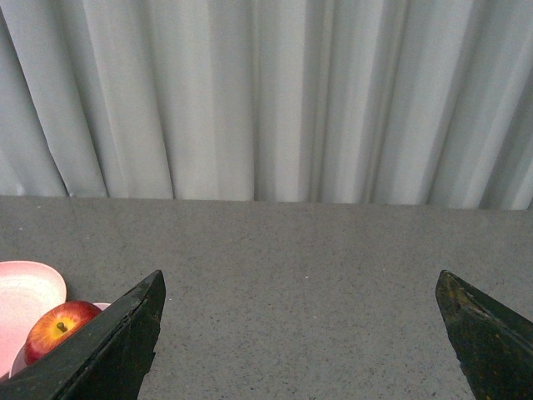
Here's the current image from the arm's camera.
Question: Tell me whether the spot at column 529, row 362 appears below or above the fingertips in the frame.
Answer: below

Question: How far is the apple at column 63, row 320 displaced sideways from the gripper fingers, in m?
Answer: left: 0.20 metres

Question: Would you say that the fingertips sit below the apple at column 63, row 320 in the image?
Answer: no

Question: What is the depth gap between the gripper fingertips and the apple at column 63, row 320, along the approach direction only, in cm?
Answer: ~14 centimetres

